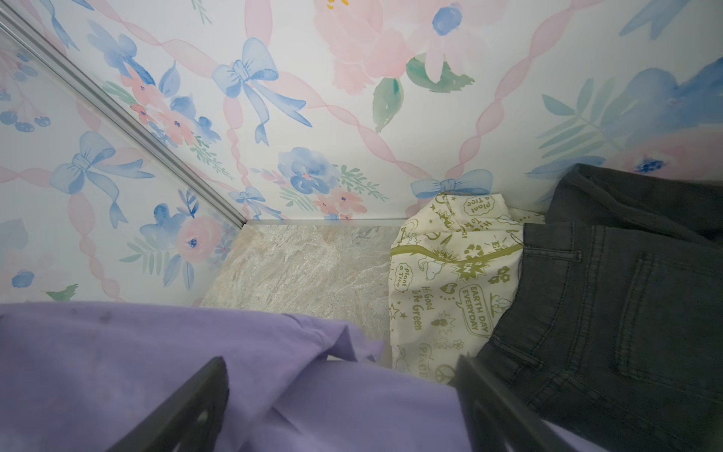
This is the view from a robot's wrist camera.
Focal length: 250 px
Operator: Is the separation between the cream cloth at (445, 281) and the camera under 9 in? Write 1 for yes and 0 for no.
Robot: 0
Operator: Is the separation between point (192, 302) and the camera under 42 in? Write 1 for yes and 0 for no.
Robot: 1
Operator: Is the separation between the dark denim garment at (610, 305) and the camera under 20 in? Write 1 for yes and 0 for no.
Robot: 1
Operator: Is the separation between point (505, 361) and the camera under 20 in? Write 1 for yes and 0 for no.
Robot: 1
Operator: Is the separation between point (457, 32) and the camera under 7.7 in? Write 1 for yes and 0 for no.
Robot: 0
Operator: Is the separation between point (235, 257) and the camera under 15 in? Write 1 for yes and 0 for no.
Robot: 0
